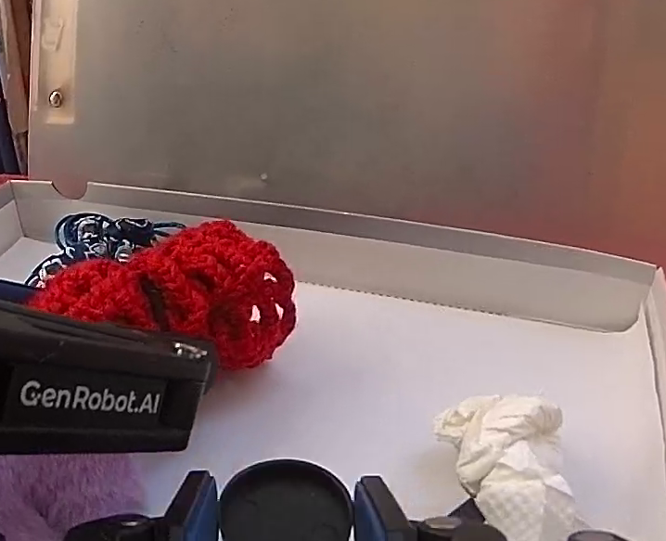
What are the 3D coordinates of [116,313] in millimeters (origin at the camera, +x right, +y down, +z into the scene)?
(-63, 12, 195)

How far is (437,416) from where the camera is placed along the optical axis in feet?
0.733

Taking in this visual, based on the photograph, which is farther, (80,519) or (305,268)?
(305,268)

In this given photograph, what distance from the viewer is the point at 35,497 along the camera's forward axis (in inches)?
6.34

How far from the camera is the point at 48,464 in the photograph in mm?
166

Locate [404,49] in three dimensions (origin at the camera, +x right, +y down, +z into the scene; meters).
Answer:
(0.030, -0.091, 0.276)

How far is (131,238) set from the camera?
26.5 centimetres

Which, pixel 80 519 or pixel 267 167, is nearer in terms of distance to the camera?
pixel 80 519

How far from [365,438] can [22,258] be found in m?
0.196

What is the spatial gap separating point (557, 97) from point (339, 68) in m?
0.091

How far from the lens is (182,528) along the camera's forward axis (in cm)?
10.3

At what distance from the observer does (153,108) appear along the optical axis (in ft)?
1.024

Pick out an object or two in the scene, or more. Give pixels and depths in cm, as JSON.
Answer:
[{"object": "crumpled white tissue", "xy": [513, 449], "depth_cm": 16.7}, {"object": "round black disc", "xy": [286, 519], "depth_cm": 14.3}]

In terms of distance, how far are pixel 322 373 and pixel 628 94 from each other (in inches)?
6.36

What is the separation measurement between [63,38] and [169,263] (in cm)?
17.6

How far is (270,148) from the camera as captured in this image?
0.304 meters

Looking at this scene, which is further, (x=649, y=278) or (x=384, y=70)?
(x=384, y=70)

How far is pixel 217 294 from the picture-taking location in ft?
0.678
